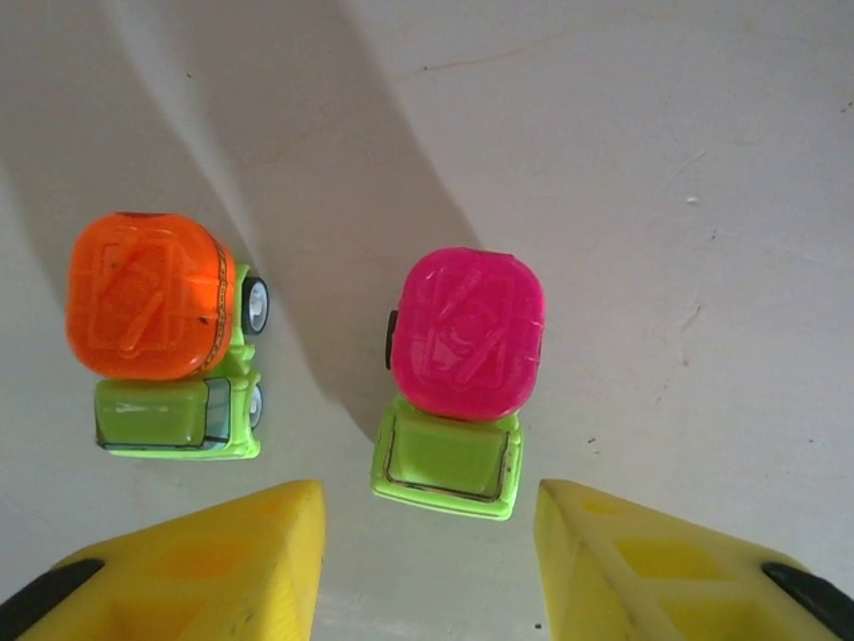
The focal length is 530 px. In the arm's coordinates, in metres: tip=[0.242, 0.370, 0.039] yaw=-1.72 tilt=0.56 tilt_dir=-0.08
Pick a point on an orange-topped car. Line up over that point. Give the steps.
Orange-topped car: pixel (164, 307)
Spot straight below the gripper: (432, 508)
Gap right in the picture ≈ -0.045 m
Gap up in the picture ≈ 0.035 m
Picture right, in the arm's axes = (cos(yaw), sin(yaw)) = (cos(-1.72), sin(-1.72)) = (-0.149, -0.989)
Picture up, in the arm's axes = (-sin(yaw), cos(yaw)) = (0.989, -0.149)
Move = gap right × picture right + gap up × picture up = -0.045 × (-0.149, -0.989) + 0.035 × (0.989, -0.149) = (0.041, 0.039) m
Goal = tip + move = (0.242, 0.370) + (0.041, 0.039) = (0.283, 0.409) m
Distance to move = √(0.041² + 0.039²) = 0.057 m
Lined up already (within 0.02 m)? 0.057 ≥ 0.02, so no
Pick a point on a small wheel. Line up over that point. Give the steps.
Small wheel: pixel (256, 294)
Spot straight below the gripper: (432, 508)
Gap right in the picture ≈ -0.039 m
Gap up in the picture ≈ 0.041 m
Picture right, in the arm's axes = (cos(yaw), sin(yaw)) = (cos(-1.72), sin(-1.72)) = (-0.149, -0.989)
Picture up, in the arm's axes = (-sin(yaw), cos(yaw)) = (0.989, -0.149)
Move = gap right × picture right + gap up × picture up = -0.039 × (-0.149, -0.989) + 0.041 × (0.989, -0.149) = (0.046, 0.032) m
Goal = tip + move = (0.242, 0.370) + (0.046, 0.032) = (0.288, 0.402) m
Distance to move = √(0.046² + 0.032²) = 0.056 m
Lined up already (within 0.02 m)? 0.056 ≥ 0.02, so no
